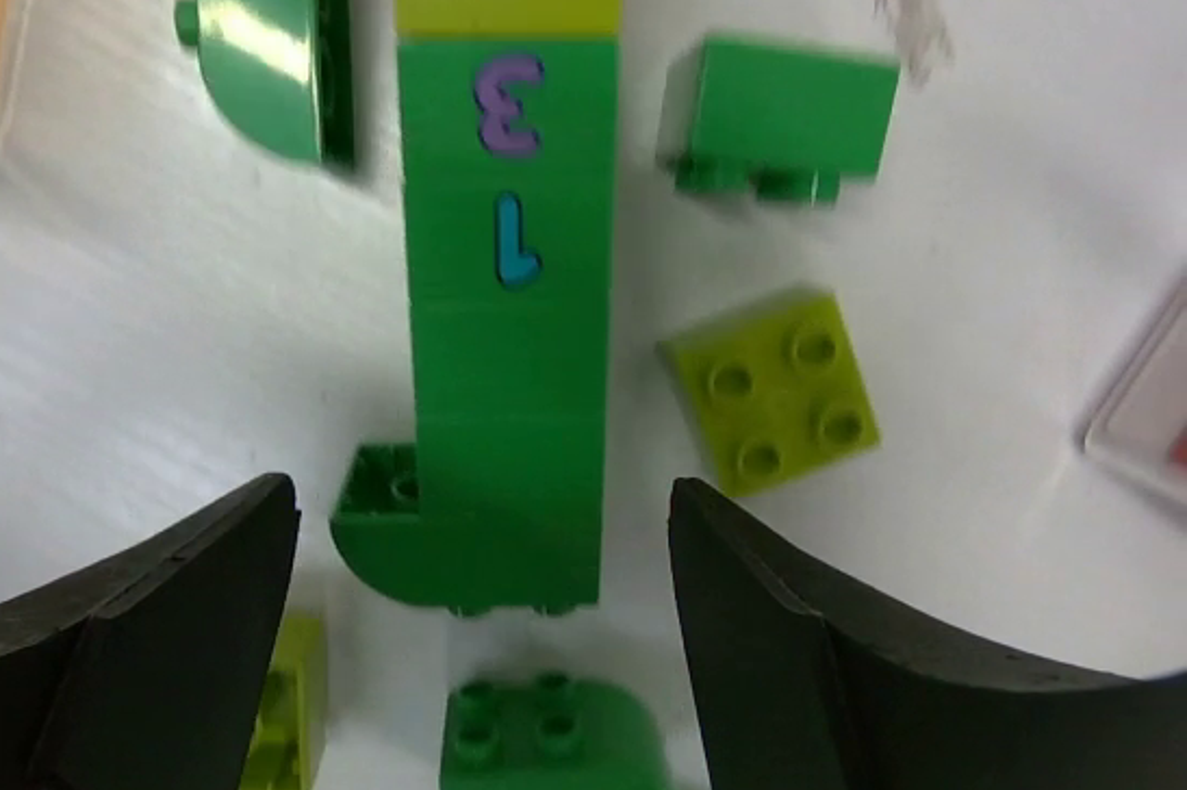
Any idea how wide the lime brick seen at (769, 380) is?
3.1 centimetres.
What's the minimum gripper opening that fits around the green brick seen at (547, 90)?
1.8 centimetres.
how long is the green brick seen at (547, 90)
3.0 centimetres.
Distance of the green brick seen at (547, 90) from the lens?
11.9 centimetres.
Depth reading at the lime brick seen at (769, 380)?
15.7 centimetres.
